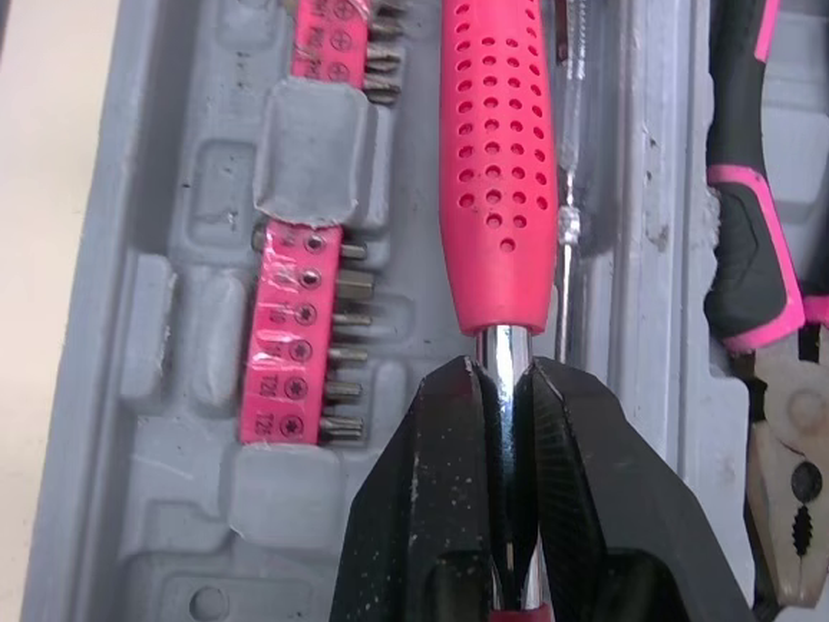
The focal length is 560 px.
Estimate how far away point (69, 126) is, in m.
0.134
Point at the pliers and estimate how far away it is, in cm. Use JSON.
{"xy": [806, 412], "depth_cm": 12.9}
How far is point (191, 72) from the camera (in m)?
0.131
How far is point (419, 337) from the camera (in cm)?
12.9
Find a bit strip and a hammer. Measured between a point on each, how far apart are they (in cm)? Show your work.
Bit strip: pixel (310, 311), depth ≈ 11.7 cm
Hammer: pixel (496, 155), depth ≈ 10.0 cm
Offset in the image plane ≈ 4.6 cm
Depth offset = 11.7 − 10.0 = 1.7 cm
Distance = √(offset in the image plane² + depth offset²) = √(4.6² + 1.7²) = 4.9 cm
